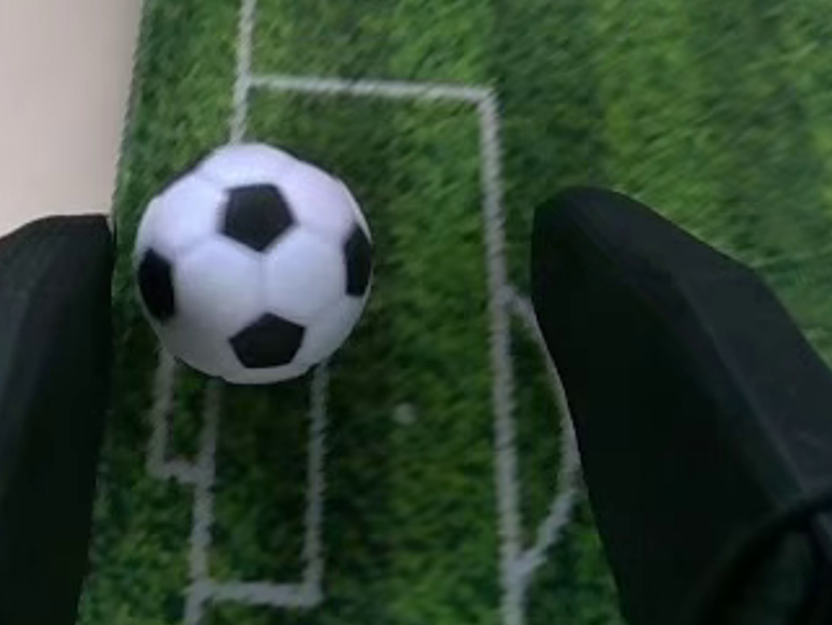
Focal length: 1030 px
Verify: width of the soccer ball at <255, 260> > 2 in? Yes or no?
No

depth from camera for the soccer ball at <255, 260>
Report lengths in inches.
3.7 in

